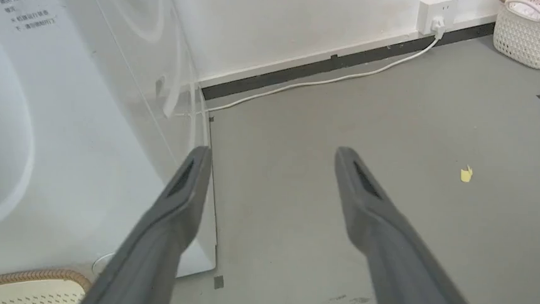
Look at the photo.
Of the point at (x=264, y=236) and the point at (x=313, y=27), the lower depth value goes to the point at (x=264, y=236).
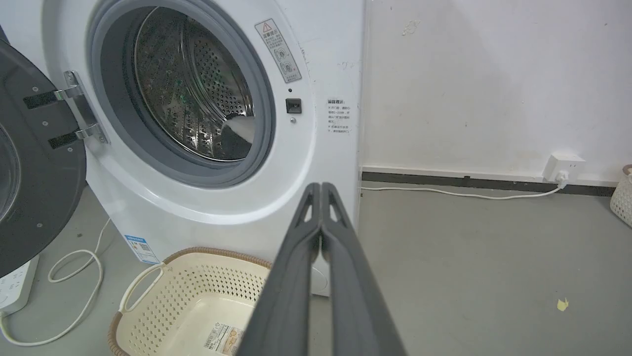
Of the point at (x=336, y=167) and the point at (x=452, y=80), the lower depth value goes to the point at (x=336, y=167).
